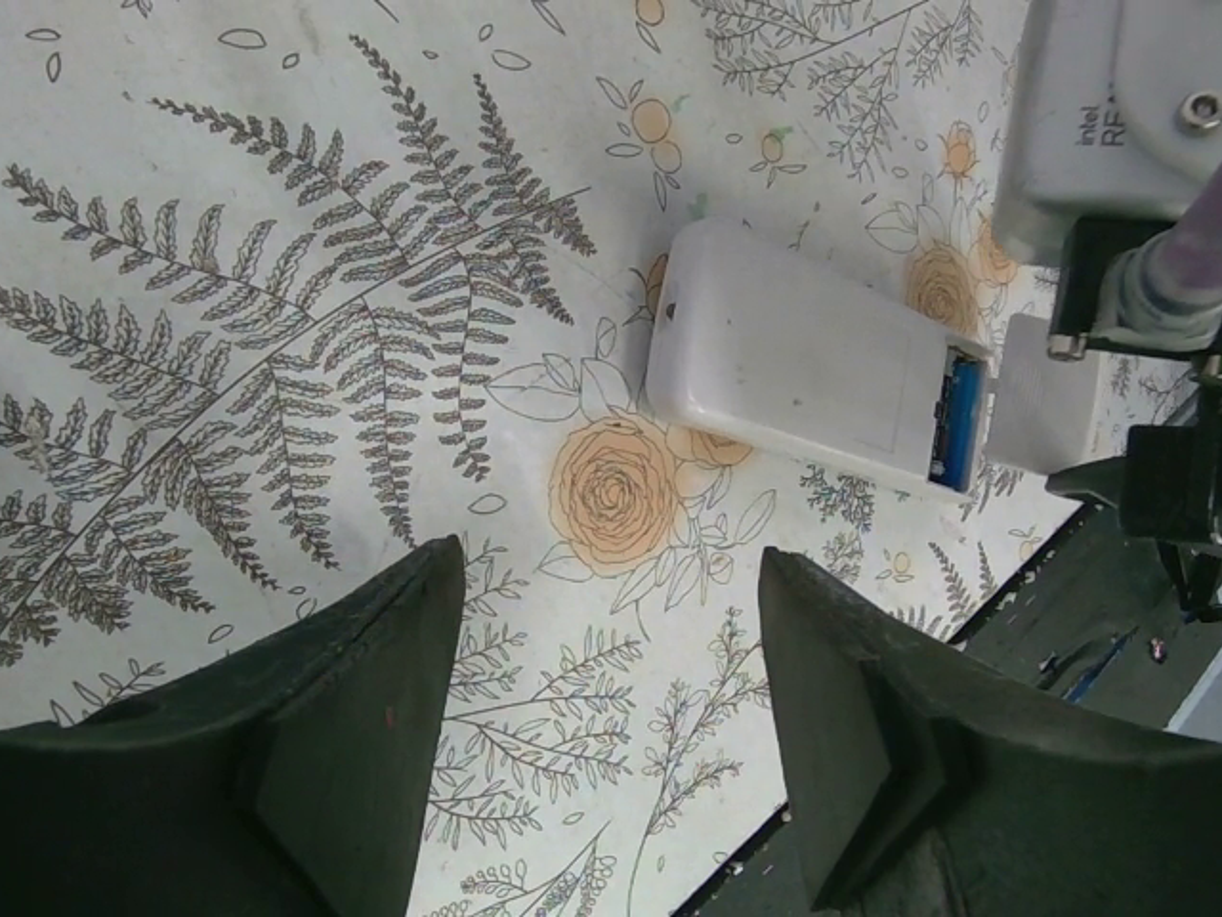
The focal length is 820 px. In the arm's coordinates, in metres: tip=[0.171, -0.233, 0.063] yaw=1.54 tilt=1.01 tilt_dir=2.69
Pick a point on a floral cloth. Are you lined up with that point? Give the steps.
Floral cloth: at (241, 249)
Spot straight below the gripper: (489, 547)
Gap right in the image ≈ -0.055 m
Gap up in the image ≈ 0.062 m
Image right, in the arm's axes = (cos(yaw), sin(yaw)) = (cos(1.54), sin(1.54)) = (0.031, 1.000)
Image up, in the arm's axes = (-sin(yaw), cos(yaw)) = (-1.000, 0.031)
Move = gap right × image right + gap up × image up = -0.055 × (0.031, 1.000) + 0.062 × (-1.000, 0.031) = (-0.064, -0.053) m
Goal = tip + move = (0.171, -0.233) + (-0.064, -0.053) = (0.107, -0.286) m
Length of the move = √((-0.064)² + (-0.053)²) = 0.083 m
Lined up (within 0.02 m)? 0.083 ≥ 0.02, so no
